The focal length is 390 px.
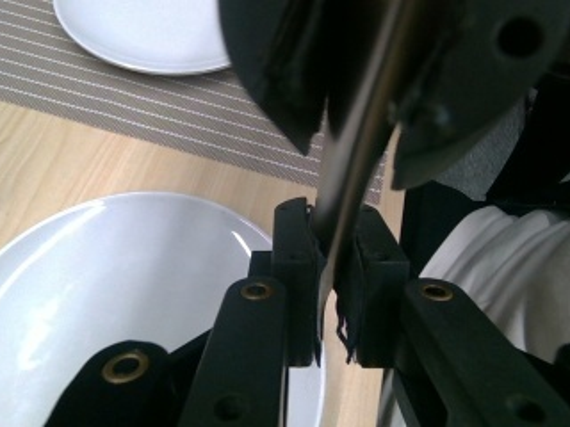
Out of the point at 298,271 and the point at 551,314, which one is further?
the point at 551,314

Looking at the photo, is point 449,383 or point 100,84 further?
point 100,84

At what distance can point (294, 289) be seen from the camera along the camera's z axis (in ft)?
0.264

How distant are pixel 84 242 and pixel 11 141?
11.0 centimetres

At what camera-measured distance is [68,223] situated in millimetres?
234

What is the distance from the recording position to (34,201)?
25.9cm

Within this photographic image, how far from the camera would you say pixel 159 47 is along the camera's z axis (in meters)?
0.328

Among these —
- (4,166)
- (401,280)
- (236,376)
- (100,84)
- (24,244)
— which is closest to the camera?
(236,376)

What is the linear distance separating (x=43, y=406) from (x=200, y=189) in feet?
0.510

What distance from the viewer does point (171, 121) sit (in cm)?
30.2

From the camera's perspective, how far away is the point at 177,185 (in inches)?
10.92

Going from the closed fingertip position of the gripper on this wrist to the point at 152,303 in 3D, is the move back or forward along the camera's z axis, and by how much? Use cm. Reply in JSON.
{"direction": "forward", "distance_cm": 12.2}

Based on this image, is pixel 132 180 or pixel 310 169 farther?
pixel 310 169

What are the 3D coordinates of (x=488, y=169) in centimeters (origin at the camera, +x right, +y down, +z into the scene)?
(60.9, -13.0, 113.8)

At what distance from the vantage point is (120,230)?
0.800 ft

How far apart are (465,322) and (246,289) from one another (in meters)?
0.039

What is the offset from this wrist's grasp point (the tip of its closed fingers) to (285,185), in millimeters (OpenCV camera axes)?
(-11, -27, 175)

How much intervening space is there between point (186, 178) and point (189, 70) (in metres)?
0.092

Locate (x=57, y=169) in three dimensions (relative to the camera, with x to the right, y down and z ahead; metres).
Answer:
(-0.160, -0.031, 0.272)

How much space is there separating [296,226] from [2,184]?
0.259 m

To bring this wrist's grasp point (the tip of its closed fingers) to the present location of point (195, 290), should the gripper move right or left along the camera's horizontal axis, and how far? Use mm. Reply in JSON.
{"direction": "left", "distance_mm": 68}

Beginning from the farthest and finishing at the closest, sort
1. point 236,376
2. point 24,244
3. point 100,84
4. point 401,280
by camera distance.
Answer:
point 100,84, point 24,244, point 401,280, point 236,376

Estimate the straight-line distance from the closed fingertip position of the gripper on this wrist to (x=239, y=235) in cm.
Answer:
13.8

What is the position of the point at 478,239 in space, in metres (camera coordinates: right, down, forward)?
(0.176, 0.024, 0.348)

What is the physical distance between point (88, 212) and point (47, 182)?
0.186 ft

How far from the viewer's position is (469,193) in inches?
42.93

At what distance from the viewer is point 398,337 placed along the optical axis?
0.261 feet
